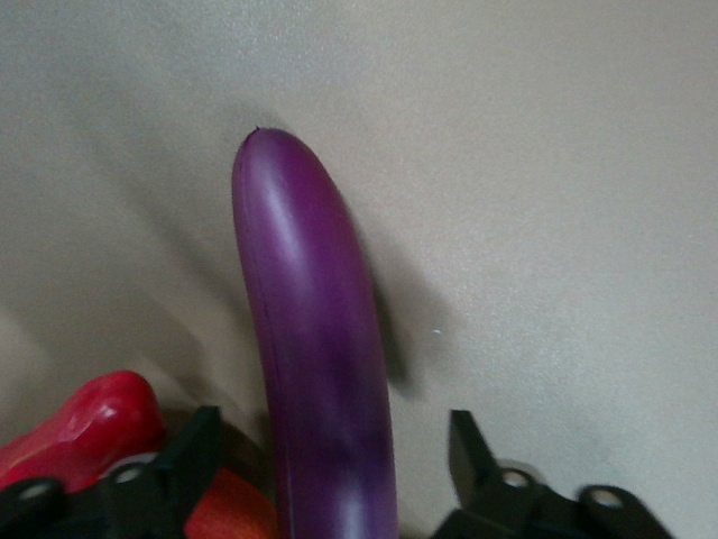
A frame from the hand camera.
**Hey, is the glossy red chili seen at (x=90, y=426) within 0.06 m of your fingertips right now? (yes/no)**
No

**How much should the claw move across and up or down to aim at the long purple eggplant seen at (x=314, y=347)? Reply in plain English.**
0.003 m to the left and 0.046 m up to line up with the long purple eggplant seen at (x=314, y=347).

